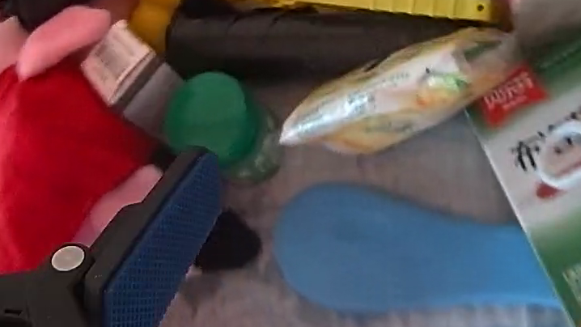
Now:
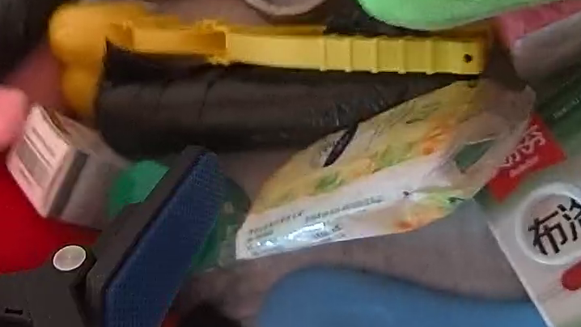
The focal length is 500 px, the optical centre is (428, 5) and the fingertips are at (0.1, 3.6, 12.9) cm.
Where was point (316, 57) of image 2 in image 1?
[367, 1]
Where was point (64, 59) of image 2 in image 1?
out of view
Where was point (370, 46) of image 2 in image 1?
out of view
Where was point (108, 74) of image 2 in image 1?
[183, 8]
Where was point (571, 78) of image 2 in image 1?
[556, 41]
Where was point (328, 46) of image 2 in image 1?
out of view
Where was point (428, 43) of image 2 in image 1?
out of view
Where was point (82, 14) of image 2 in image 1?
out of view
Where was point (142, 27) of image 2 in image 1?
out of view
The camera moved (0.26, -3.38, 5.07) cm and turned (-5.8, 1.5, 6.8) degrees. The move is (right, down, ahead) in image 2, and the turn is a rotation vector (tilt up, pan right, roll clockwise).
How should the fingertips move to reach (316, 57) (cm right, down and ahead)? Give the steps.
Match in image 1: (367, 1)
Lens distortion: small
Without the rotation = (367, 1) rotated by (5.8, -1.5, -6.8) degrees = (350, -42)
Disparity in y = -42 - 57 = -99 px
Pixels from centre = -42 - 5 = -47 px
Depth = (focal length · move down - pixels from centre · move ahead) / disparity = (500 · (-3.38) - (-47) · 5.07) / (-99) = (-1690 - (-238.29)) / (-99) = -1451.71 / (-99) = 14.7 cm
Right of the camera = (x - centre x) · depth / focal length = (316 - 428) · 14.7 / 500 = -3.3 cm
Down from the camera = (y - centre y) · depth / focal length = (57 - 5) · 14.7 / 500 = 1.5 cm
Offset = (right, down, depth) - fingertips = (-3.3, 1.5, 14.7) - (0.1, 3.6, 12.9) = (-3.4, -2.1, 1.8) cm
If I closed now, would that point be between the fingertips? no
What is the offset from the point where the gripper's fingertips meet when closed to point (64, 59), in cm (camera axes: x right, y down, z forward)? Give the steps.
Match in image 1: out of view, so can't triangulate
Depth by eye ≈ 16.8 cm
Right of the camera ≈ -15.3 cm
Down from the camera ≈ 2.3 cm
Offset = (right, down, depth) - fingertips = (-15.3, 2.3, 16.8) - (0.1, 3.6, 12.9) = (-15.4, -1.3, 3.9) cm
If I closed now, would that point be between the fingertips? no
